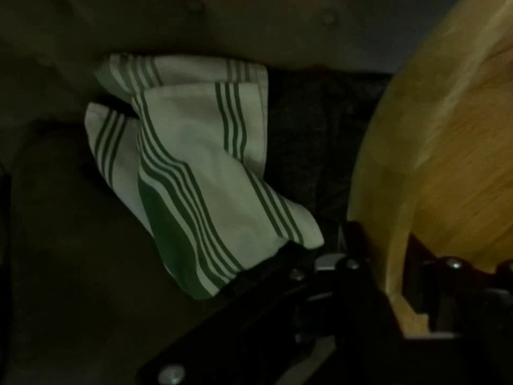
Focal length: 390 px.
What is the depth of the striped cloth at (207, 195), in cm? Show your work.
Actual size ~ 29.7 cm
Edges: (160, 56), (234, 276)
Apparent size = sqrt((234 - 160)**2 + (276 - 56)**2) = 232 px
Distance = focal length * actual size / apparent size = 390 * 29.7 / 232 = 49.9 cm
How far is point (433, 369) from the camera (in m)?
0.08
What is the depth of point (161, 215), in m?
0.54
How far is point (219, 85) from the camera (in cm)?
49.1
